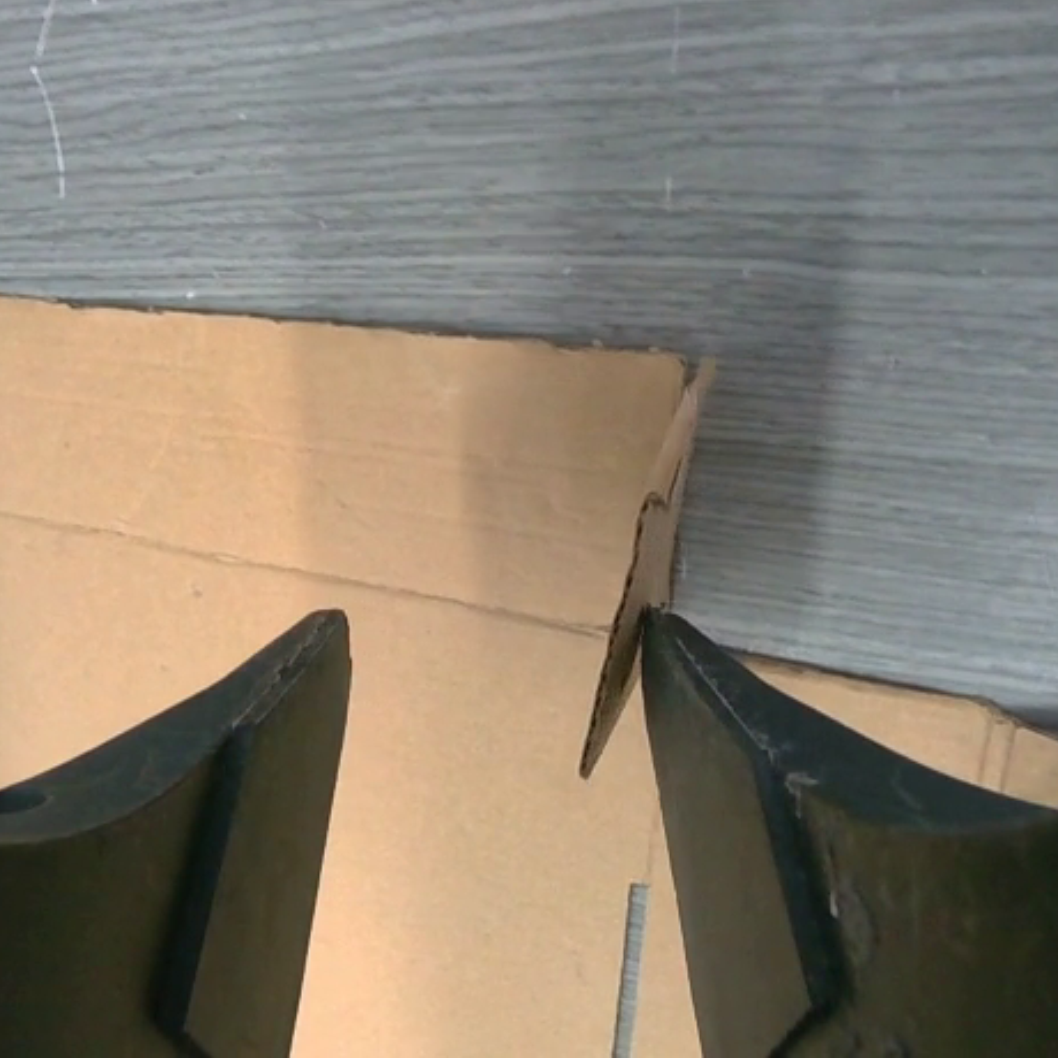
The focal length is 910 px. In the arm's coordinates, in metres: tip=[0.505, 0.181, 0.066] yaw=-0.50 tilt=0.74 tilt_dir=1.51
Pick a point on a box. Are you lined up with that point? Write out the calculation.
Box: at (60, 511)
Going straight down, the gripper lands at: (567, 559)
Error right in the image ≈ -0.142 m
Error up in the image ≈ 0.000 m
Image right, in the arm's axes = (cos(yaw), sin(yaw)) = (cos(-0.50), sin(-0.50)) = (0.878, -0.479)
Image up, in the arm's axes = (-sin(yaw), cos(yaw)) = (0.479, 0.878)
Move = error right × image right + error up × image up = -0.142 × (0.878, -0.479) + 0.000 × (0.479, 0.878) = (-0.125, 0.068) m
New position = tip + move = (0.505, 0.181) + (-0.125, 0.068) = (0.380, 0.249) m
Distance to move = √((-0.125)² + 0.068²) = 0.142 m
Lined up (within 0.02 m)? 0.142 ≥ 0.02, so no
